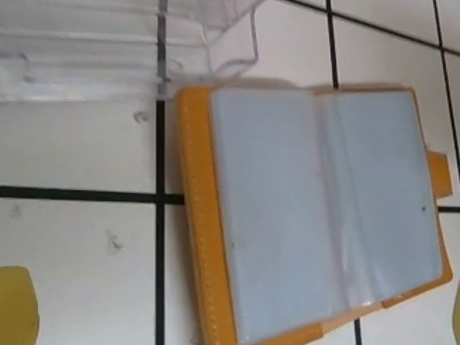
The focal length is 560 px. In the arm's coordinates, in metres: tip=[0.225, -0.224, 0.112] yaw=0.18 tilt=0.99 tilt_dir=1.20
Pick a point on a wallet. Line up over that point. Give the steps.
Wallet: pixel (301, 251)
Where the gripper would land: (34, 290)
Gap right in the image ≈ 0.101 m
Gap up in the image ≈ 0.014 m
Image right, in the arm's axes = (cos(yaw), sin(yaw)) = (cos(0.18), sin(0.18)) = (0.984, 0.179)
Image up, in the arm's axes = (-sin(yaw), cos(yaw)) = (-0.179, 0.984)
Move = gap right * image right + gap up * image up = 0.101 * (0.984, 0.179) + 0.014 * (-0.179, 0.984) = (0.097, 0.032) m
Target = tip + move = (0.225, -0.224) + (0.097, 0.032) = (0.322, -0.192) m
Length of the move = sqrt(0.097^2 + 0.032^2) = 0.102 m
Lined up before moving (within 0.02 m)? 0.102 >= 0.02, so no
